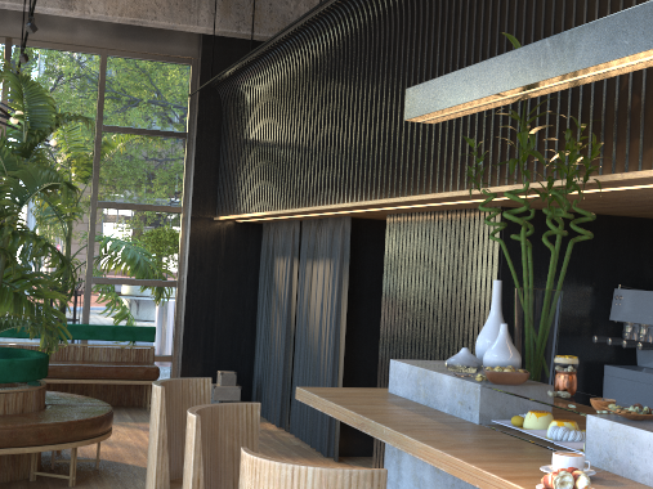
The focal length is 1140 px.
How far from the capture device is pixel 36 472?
26.7ft

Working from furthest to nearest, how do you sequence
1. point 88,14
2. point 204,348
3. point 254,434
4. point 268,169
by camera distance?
1. point 204,348
2. point 88,14
3. point 268,169
4. point 254,434

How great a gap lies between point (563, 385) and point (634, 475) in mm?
783

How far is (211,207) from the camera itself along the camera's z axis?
12519 millimetres

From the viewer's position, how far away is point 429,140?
21.8 feet

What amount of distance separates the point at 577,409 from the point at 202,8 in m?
8.94

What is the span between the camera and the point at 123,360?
1230 centimetres

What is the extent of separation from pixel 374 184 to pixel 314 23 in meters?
1.92

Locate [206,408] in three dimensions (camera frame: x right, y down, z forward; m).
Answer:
(-0.40, 0.56, 3.94)

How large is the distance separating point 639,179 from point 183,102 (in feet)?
28.8

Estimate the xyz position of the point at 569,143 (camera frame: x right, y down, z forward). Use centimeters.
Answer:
(99, -41, 461)

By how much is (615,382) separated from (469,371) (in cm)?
251

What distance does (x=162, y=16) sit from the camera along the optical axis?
11.7 meters

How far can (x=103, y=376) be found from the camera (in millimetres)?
11762

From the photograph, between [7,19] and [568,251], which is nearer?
[568,251]

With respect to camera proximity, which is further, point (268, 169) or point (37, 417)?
point (268, 169)

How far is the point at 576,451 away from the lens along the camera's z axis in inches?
142

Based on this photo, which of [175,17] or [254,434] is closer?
[254,434]

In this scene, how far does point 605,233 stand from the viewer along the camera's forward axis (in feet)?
23.0

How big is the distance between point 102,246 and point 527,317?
27.7 feet

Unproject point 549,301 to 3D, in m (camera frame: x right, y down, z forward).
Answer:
(0.90, 0.23, 4.59)

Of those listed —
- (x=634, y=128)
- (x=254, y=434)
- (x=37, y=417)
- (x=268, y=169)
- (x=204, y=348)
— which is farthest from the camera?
(x=204, y=348)

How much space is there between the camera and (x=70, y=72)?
1231 centimetres
